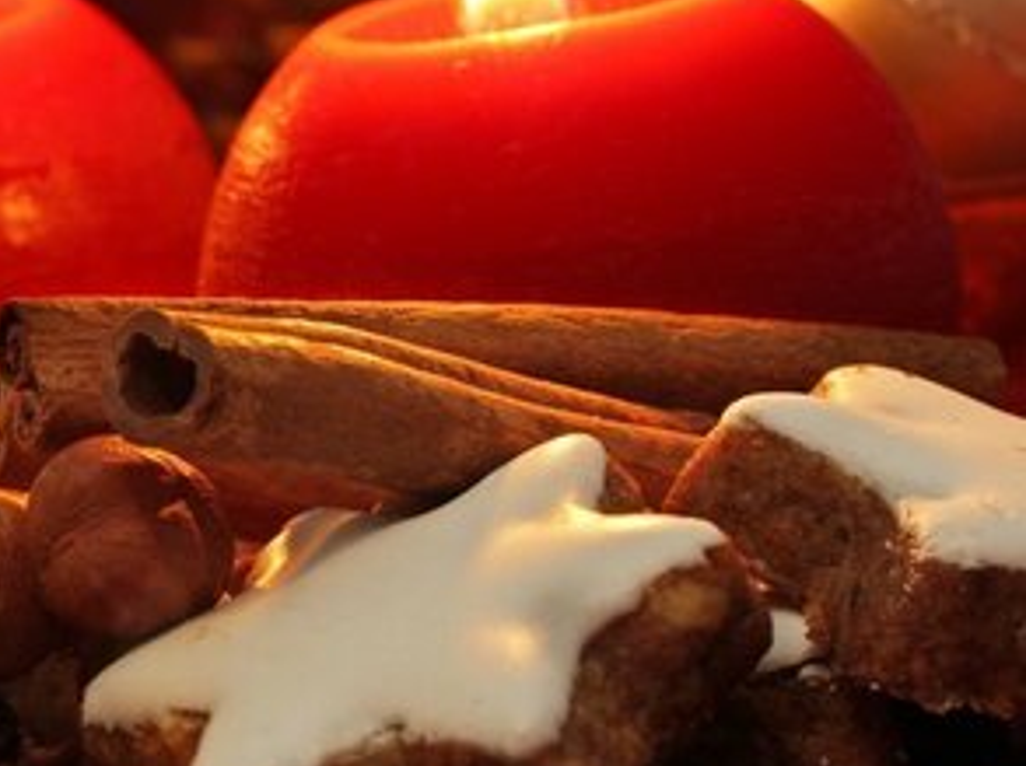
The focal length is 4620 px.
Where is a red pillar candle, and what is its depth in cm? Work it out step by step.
Pixel: (593, 159)
Edge pixels: (236, 152), (929, 166)
Span in pixels = √((929 - 236)² + (166 - 152)²) = 693 px
Real span ≈ 7.0 cm
Distance from the camera = focal length × real span / span in pixels = 4620 × 7.0 / 693 = 46.7 cm
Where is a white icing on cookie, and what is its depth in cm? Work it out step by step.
Pixel: (400, 631)
Edge pixels: (92, 722), (709, 526)
Span in pixels = √((709 - 92)² + (722 - 526)²) = 647 px
Real span ≈ 5.4 cm
Distance from the camera = focal length × real span / span in pixels = 4620 × 5.4 / 647 = 38.6 cm
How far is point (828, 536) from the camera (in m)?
0.400
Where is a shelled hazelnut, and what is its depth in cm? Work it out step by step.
Pixel: (124, 540)
Edge pixels: (36, 477), (215, 599)
Span in pixels = √((215 - 36)² + (599 - 477)²) = 217 px
Real span ≈ 1.9 cm
Distance from the camera = focal length × real span / span in pixels = 4620 × 1.9 / 217 = 40.5 cm
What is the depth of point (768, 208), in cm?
46.2
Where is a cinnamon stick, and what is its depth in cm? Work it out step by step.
Pixel: (576, 341)
Edge pixels: (15, 306), (1003, 369)
Span in pixels = √((1003 - 15)² + (369 - 306)²) = 990 px
Real span ≈ 9.5 cm
Distance from the camera = focal length × real span / span in pixels = 4620 × 9.5 / 990 = 44.3 cm
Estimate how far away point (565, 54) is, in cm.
46.2
